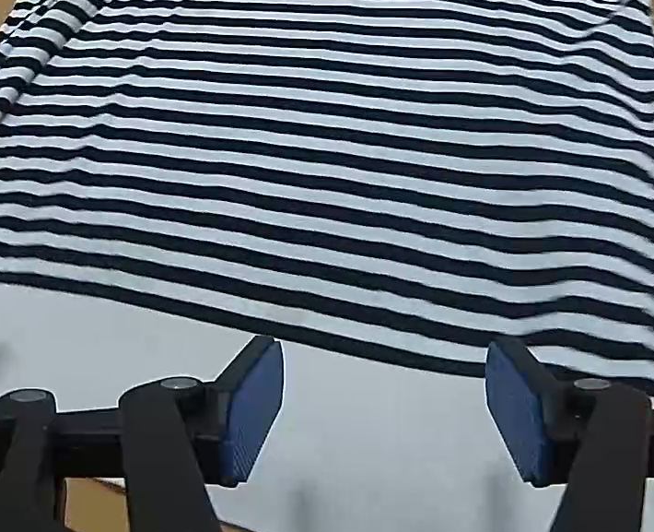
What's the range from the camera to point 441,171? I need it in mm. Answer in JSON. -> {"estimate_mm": 277}
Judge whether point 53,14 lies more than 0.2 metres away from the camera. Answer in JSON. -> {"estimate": true}
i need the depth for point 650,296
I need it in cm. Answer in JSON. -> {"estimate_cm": 23.1}
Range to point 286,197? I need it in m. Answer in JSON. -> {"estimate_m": 0.277}
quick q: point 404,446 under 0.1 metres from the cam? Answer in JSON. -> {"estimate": false}
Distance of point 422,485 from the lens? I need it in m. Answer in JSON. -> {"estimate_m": 0.214}
